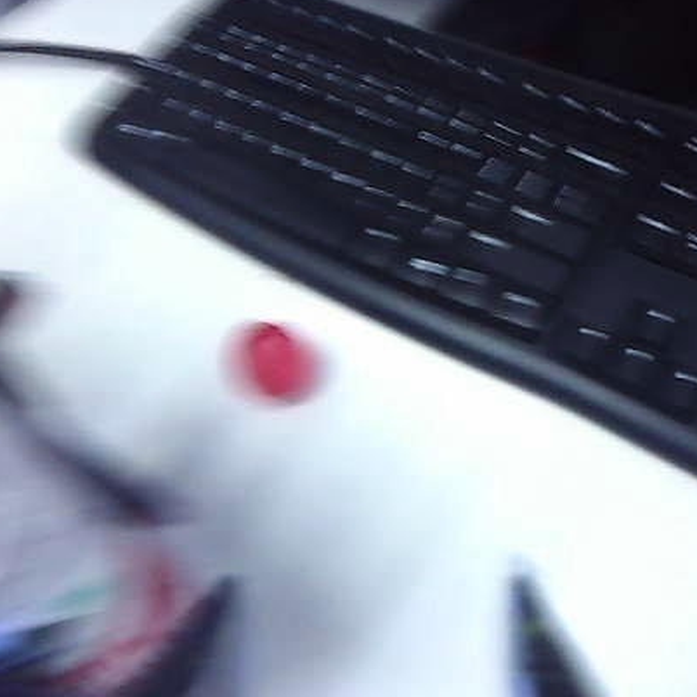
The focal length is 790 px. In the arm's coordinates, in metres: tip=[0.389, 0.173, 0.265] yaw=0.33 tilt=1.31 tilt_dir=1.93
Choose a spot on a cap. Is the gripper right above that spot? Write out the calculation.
Cap: at (278, 361)
Going straight down, the gripper lands: below the picture
Error right in the picture: about -0.079 m
Error up in the picture: about 0.154 m
Picture right, in the arm's axes = (cos(yaw), sin(yaw)) = (cos(0.33), sin(0.33)) = (0.946, 0.324)
Picture up, in the arm's axes = (-sin(yaw), cos(yaw)) = (-0.324, 0.946)
Move = error right * picture right + error up * picture up = -0.079 * (0.946, 0.324) + 0.154 * (-0.324, 0.946) = (-0.125, 0.120) m
Target = tip + move = (0.389, 0.173) + (-0.125, 0.120) = (0.264, 0.293) m
Length of the move = sqrt((-0.125)^2 + 0.120^2) = 0.173 m
Lined up (within 0.02 m)? 0.173 >= 0.02, so no
